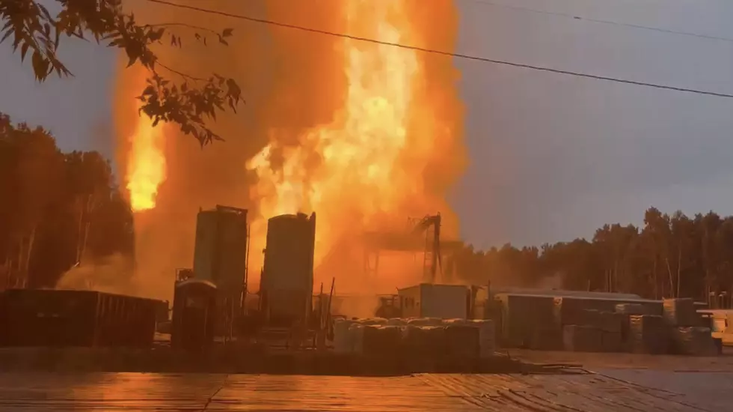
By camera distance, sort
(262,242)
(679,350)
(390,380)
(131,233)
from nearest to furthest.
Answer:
(390,380) → (679,350) → (262,242) → (131,233)

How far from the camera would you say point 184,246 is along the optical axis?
53125 mm

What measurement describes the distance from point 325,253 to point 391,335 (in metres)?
33.4

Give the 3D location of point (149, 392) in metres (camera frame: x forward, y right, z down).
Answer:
(12.84, -4.03, 3.45)

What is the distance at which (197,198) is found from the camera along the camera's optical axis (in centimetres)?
5388

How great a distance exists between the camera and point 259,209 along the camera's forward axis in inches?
1978

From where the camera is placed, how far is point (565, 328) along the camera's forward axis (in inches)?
1378

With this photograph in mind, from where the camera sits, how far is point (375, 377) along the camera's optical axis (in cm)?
1688

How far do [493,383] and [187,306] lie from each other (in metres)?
10.6

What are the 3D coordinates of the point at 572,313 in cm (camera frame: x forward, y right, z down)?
(3697, 1100, 573)

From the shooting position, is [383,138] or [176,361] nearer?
[176,361]

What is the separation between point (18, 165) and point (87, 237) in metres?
14.1

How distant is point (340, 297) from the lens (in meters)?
45.3

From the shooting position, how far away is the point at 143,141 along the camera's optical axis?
5209cm

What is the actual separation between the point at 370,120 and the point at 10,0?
154 ft

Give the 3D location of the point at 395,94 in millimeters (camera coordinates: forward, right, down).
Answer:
(50188, 2087, -8050)

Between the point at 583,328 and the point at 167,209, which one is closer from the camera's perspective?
the point at 583,328

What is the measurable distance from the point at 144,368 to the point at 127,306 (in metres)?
8.53

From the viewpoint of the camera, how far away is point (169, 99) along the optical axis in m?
5.47

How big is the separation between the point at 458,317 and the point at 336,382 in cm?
2249

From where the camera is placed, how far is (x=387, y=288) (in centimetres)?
5862

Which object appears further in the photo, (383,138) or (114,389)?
(383,138)

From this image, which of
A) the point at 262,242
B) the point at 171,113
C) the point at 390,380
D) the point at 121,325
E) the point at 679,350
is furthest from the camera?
the point at 262,242
